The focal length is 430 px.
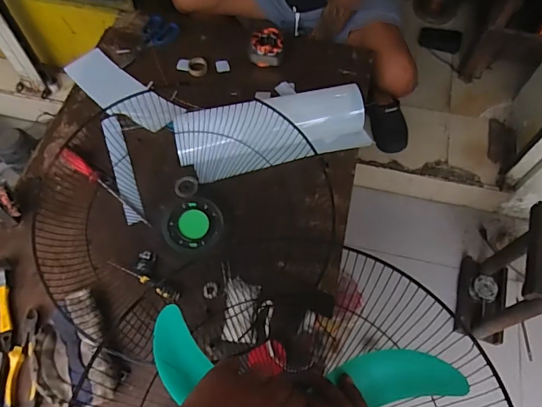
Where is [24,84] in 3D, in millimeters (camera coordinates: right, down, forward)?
(-879, -426, 1532)

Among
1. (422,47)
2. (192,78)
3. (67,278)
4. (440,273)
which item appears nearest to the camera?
(67,278)

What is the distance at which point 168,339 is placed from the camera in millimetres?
523

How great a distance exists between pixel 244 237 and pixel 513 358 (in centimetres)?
108.4

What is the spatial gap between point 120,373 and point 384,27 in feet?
3.210

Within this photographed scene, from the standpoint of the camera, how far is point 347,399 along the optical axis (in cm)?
45.3

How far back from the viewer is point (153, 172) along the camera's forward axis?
860 mm

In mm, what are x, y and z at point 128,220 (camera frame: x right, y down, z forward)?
(-268, 32, 806)

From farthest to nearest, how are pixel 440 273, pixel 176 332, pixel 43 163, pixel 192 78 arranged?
pixel 440 273
pixel 192 78
pixel 43 163
pixel 176 332

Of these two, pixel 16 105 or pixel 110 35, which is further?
pixel 16 105

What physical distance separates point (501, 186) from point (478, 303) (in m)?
0.401

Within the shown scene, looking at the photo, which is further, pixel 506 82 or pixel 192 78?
pixel 506 82

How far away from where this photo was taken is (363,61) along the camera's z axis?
3.331 feet

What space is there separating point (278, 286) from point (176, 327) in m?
0.251

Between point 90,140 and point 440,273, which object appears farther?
point 440,273

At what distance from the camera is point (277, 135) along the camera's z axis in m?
0.814

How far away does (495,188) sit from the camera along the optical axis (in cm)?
146.8

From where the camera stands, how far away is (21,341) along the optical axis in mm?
700

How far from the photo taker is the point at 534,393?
133.0 centimetres

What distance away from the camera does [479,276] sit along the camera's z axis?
57.07 inches

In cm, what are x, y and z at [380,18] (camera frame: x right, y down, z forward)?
(29.9, -50.6, 117.6)

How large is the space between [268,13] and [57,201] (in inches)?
33.87

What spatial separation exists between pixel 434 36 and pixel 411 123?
1.511 ft
